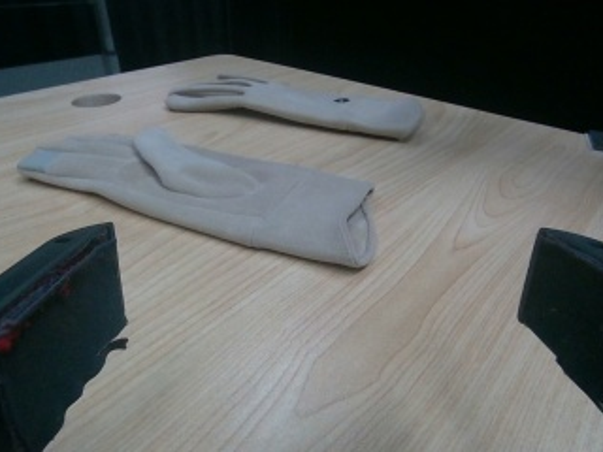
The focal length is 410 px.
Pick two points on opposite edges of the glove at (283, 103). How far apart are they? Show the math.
Physical size ≈ 24.1 cm
Edges: (175, 90), (420, 120)
Size in pixels = sqrt((420 - 175)^2 + (120 - 90)^2) = 247 px
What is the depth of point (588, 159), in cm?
31.4
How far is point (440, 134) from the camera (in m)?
0.357
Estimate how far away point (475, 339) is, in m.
0.168
